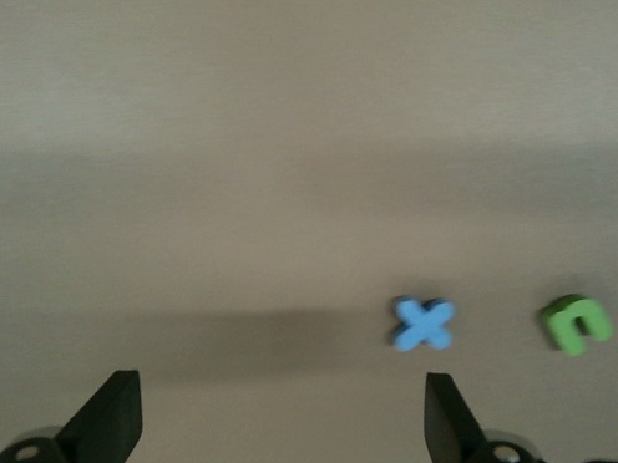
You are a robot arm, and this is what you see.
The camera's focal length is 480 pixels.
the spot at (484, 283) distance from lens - 22 cm
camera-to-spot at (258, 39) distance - 20 cm
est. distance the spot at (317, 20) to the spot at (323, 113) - 4 cm
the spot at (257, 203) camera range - 22 cm
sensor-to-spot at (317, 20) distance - 20 cm
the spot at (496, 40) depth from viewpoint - 20 cm
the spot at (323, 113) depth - 21 cm
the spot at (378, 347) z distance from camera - 23 cm
